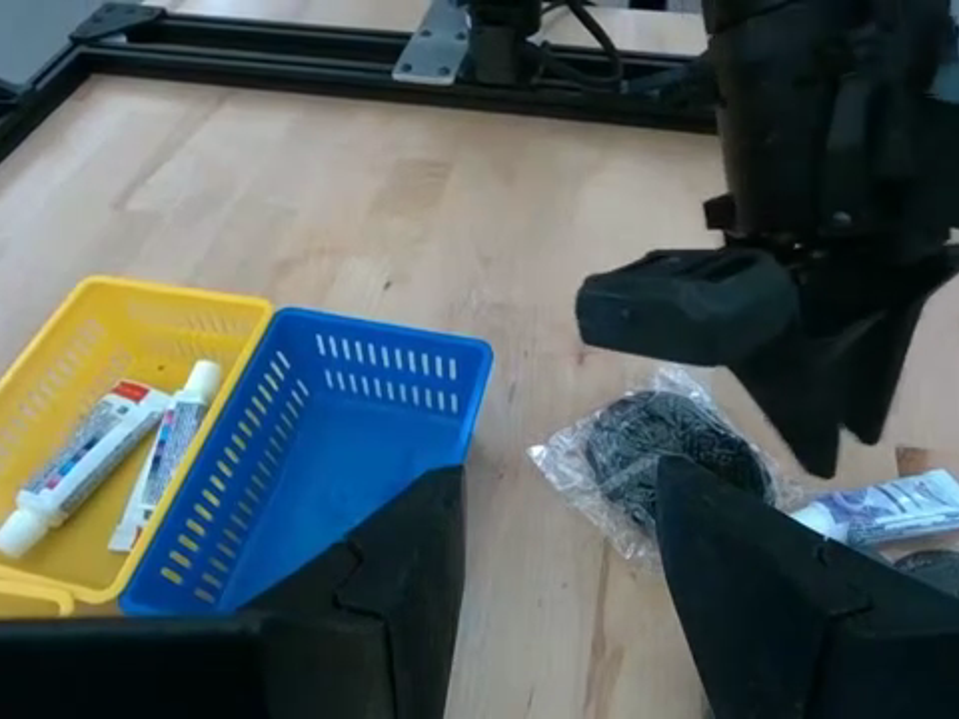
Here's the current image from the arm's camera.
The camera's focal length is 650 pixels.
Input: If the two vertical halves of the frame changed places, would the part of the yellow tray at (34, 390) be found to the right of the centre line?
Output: yes
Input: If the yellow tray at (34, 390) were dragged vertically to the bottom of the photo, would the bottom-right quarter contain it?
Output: no
